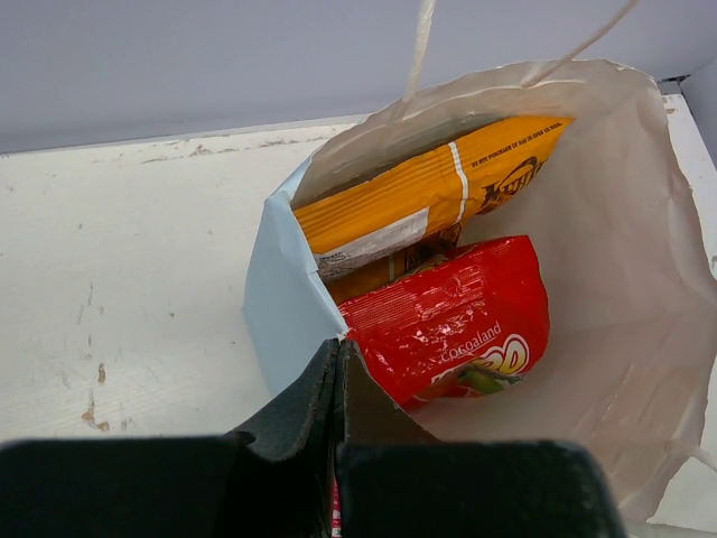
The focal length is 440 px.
- What is the depth value of point <154, 94>? Give it in inches.
= 14.7
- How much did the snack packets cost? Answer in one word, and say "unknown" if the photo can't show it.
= Unknown
- How much distance separates the camera from the red candy bag @ <448, 319>? Give it in inches.
= 8.8
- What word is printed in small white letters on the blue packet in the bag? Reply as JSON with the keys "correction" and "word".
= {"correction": "The packet with small white lettering is red, not blue.", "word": "Cocoaland"}
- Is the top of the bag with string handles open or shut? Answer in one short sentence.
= The top of the bag is open.
